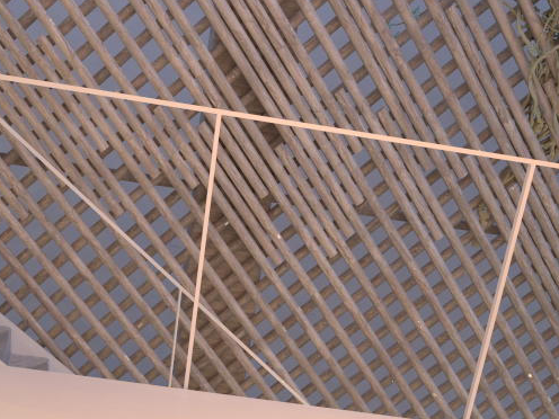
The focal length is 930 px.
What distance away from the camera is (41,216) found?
3.05 m

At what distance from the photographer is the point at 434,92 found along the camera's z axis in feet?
15.6

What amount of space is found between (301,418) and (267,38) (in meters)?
1.71

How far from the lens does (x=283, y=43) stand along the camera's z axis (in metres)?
3.17

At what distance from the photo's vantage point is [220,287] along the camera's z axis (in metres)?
3.18

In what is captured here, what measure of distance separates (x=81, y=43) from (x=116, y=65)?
1.60m

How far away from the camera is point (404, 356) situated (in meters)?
4.83

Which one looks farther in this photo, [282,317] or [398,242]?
[282,317]

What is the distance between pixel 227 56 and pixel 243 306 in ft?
2.43

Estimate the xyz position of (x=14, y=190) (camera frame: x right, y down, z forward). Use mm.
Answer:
(-820, -56, 3089)

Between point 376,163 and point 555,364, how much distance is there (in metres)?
0.97

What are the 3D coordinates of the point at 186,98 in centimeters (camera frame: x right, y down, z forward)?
(-42, -45, 465)

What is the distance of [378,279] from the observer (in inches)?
132

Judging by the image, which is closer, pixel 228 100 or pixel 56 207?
pixel 228 100

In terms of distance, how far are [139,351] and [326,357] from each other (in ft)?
2.10

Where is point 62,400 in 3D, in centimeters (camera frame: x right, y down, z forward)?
(-37, 30, 159)

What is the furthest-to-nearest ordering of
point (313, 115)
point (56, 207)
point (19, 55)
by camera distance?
point (56, 207)
point (313, 115)
point (19, 55)

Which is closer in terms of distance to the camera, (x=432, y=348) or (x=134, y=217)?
(x=134, y=217)

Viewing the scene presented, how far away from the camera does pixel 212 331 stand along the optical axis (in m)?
3.25

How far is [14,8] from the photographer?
457 cm

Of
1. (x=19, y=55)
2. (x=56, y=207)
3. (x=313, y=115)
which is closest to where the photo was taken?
(x=19, y=55)

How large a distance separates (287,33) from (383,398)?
117cm

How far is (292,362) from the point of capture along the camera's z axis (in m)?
4.78
